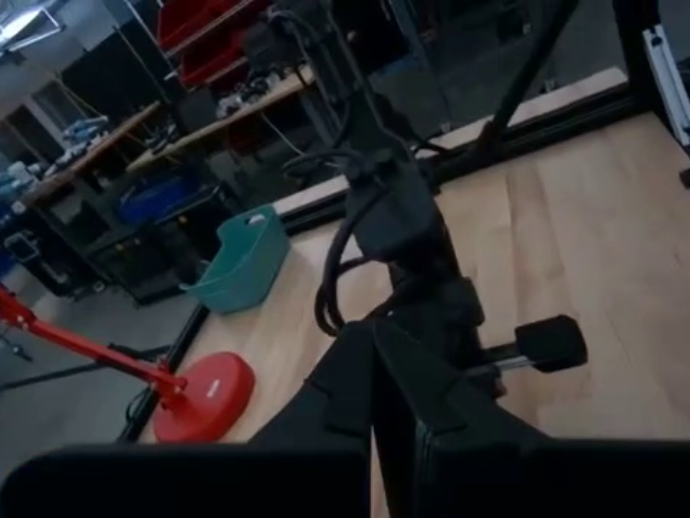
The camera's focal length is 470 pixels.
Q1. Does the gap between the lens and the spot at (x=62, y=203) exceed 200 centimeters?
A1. yes

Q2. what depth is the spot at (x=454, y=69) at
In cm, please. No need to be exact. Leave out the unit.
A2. 311

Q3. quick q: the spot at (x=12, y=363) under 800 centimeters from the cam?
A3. yes

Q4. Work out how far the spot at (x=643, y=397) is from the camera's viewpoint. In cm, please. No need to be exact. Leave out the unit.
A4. 37

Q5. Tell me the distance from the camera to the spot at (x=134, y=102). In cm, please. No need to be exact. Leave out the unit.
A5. 409

